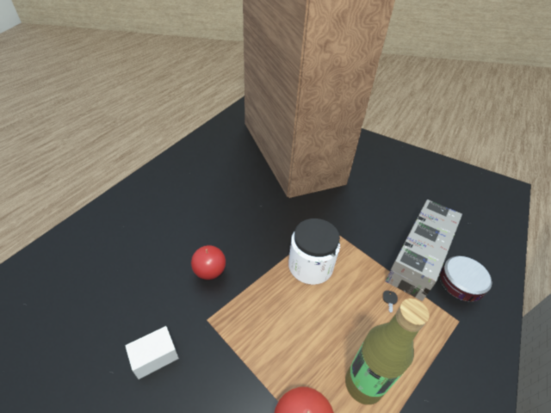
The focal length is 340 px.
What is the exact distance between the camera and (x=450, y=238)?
654 mm

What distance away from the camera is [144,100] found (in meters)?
2.449

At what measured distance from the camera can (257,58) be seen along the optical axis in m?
0.795

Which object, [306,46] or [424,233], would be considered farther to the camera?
[424,233]

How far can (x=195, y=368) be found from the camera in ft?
1.744

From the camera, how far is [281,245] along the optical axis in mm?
712

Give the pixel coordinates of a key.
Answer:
(390, 298)

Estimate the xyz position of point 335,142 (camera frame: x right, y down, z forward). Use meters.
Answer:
(0.131, -0.141, 0.745)

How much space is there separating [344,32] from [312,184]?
341 mm

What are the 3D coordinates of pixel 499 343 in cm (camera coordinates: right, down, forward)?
(38.6, 23.6, 58.4)

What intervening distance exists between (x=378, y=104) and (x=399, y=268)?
2.215 meters

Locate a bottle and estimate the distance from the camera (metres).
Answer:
[386, 354], 0.402 metres

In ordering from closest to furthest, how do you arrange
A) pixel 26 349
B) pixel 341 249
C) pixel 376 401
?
1. pixel 376 401
2. pixel 26 349
3. pixel 341 249

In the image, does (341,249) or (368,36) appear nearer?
(368,36)

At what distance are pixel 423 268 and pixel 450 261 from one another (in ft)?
0.321

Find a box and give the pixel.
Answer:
[424,250]

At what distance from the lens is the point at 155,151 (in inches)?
79.76

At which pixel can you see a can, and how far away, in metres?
[465, 279], 0.632 metres

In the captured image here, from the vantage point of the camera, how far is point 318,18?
54.3 cm

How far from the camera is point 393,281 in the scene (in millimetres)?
647

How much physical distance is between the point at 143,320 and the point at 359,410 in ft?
1.232
